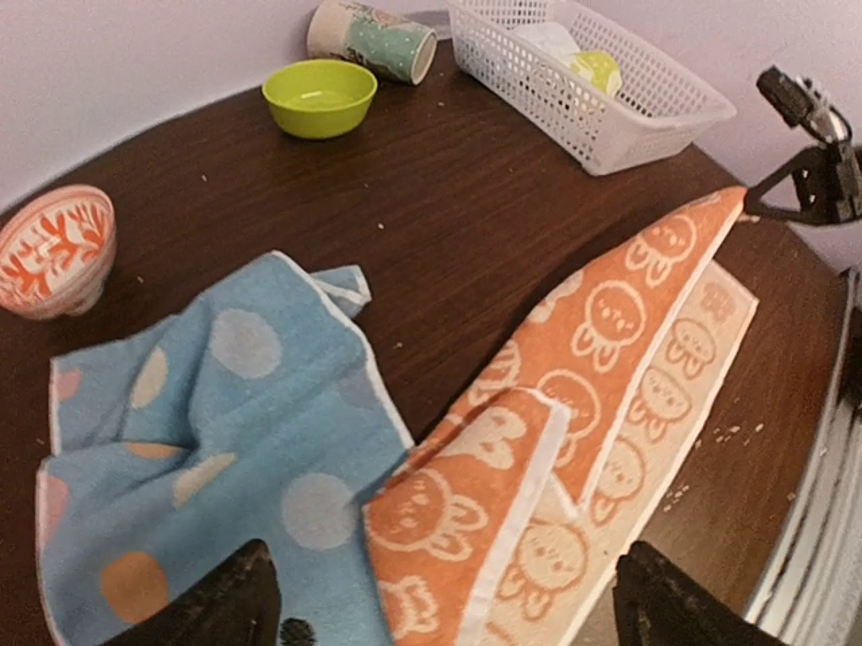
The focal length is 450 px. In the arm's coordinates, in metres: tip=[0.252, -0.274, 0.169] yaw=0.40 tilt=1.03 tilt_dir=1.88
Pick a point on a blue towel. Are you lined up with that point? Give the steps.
Blue towel: pixel (220, 429)
Where the gripper would land if lowered vertically: (403, 590)
Offset right in the image ≈ -0.098 m
Offset up in the image ≈ 0.066 m
Image right, in the arm's axes = (cos(yaw), sin(yaw)) = (cos(0.40), sin(0.40)) = (0.921, 0.389)
Image up, in the arm's axes = (-sin(yaw), cos(yaw)) = (-0.389, 0.921)
Move = offset right · image right + offset up · image up = -0.098 · (0.921, 0.389) + 0.066 · (-0.389, 0.921) = (-0.116, 0.023) m
New position = tip + move = (0.252, -0.274) + (-0.116, 0.023) = (0.136, -0.251) m
Distance to move = √((-0.116)² + 0.023²) = 0.118 m
Lined up (within 0.02 m)? 0.118 ≥ 0.02, so no
